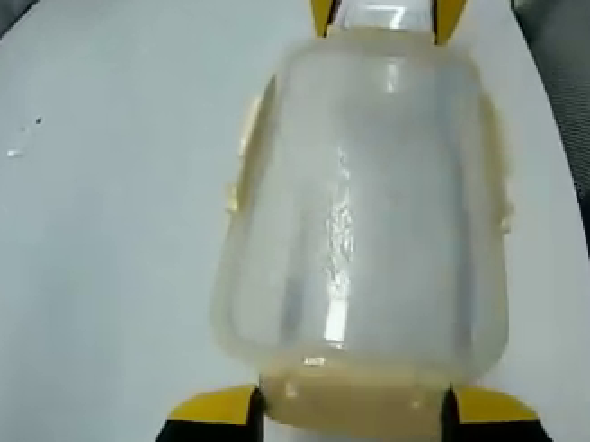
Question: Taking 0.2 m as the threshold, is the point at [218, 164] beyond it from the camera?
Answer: yes

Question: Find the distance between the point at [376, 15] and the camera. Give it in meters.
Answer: roughly 0.388 m

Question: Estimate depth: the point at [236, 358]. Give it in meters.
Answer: roughly 0.219 m

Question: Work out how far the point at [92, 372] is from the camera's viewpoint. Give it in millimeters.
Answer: roughly 237 mm

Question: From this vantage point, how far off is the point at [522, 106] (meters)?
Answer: roughly 0.283 m

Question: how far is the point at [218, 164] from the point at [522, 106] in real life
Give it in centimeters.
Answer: roughly 26.9 cm

